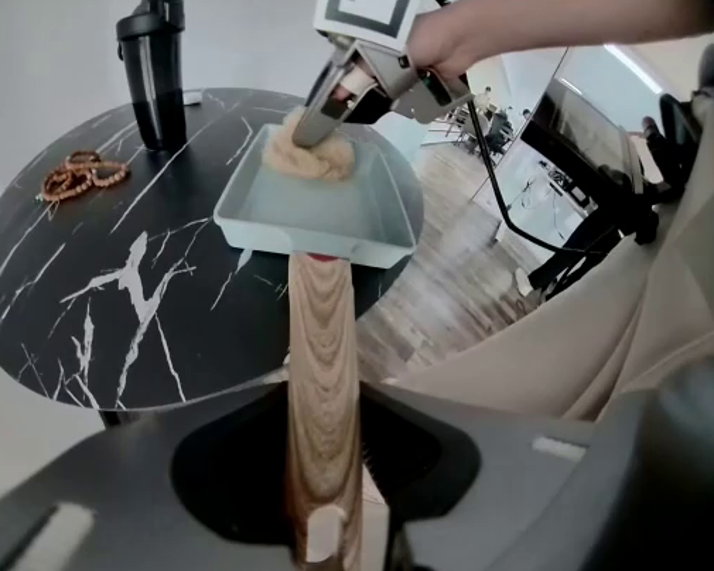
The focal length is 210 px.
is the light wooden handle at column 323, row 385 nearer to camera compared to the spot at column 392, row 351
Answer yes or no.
Yes.

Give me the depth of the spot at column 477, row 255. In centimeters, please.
Around 165.8 centimeters.

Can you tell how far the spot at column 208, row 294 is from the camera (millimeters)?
Around 132 millimeters.

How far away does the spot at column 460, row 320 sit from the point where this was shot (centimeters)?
Around 123.8 centimeters.

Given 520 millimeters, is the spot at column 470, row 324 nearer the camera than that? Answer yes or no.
No.

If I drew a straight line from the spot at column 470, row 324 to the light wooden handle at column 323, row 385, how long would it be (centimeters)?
Around 137.0 centimeters.

